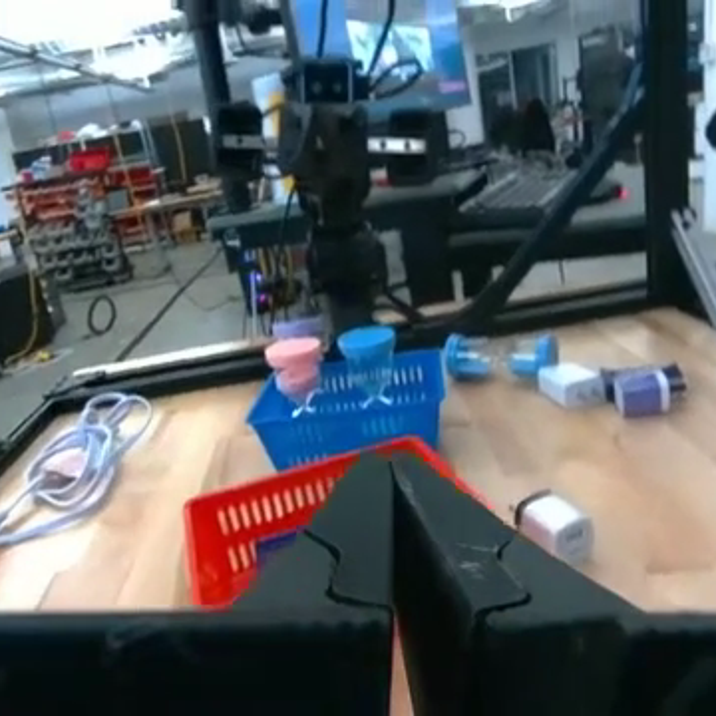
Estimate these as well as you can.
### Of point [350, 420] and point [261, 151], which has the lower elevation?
point [350, 420]

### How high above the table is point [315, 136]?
approximately 24.6 cm

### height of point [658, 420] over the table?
approximately 0.0 cm

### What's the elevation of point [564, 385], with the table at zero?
approximately 1.8 cm

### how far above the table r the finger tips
approximately 19.2 cm

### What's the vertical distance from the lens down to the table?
approximately 24.8 cm

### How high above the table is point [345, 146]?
approximately 23.4 cm

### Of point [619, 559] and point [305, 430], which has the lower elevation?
point [619, 559]

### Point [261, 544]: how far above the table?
approximately 2.7 cm

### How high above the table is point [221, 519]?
approximately 4.1 cm

